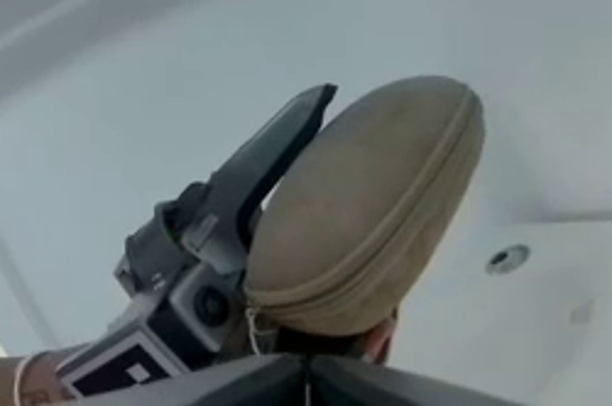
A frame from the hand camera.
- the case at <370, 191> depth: 5.1 inches.
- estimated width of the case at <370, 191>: 2.5 inches.
